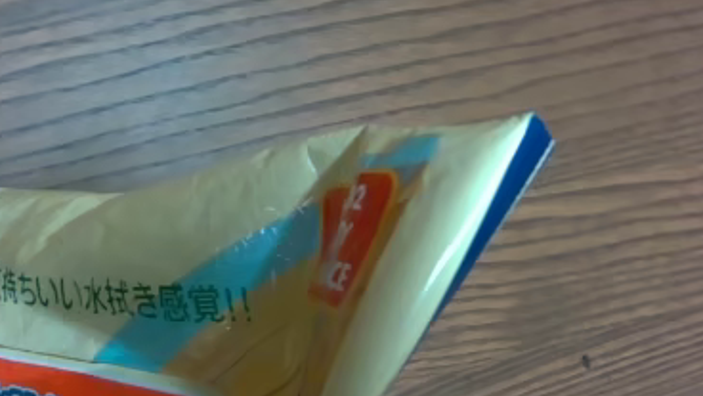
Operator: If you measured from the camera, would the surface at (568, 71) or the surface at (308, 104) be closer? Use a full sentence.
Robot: In the comparison between the surface at (568, 71) and the surface at (308, 104), the closer to the camera is the surface at (308, 104).
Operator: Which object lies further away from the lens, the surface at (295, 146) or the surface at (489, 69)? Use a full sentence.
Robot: Between the surface at (489, 69) and the surface at (295, 146), the one that lies farther from the camera is the surface at (489, 69).
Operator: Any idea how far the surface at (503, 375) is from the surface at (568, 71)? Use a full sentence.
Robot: The Euclidean distance from the surface at (503, 375) to the surface at (568, 71) measures 6 inches.
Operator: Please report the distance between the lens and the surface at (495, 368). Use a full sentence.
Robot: The surface at (495, 368) has a depth from the camera of 11 inches.
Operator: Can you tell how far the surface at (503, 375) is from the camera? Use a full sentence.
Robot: Measured from the camera, the surface at (503, 375) is 11 inches away.
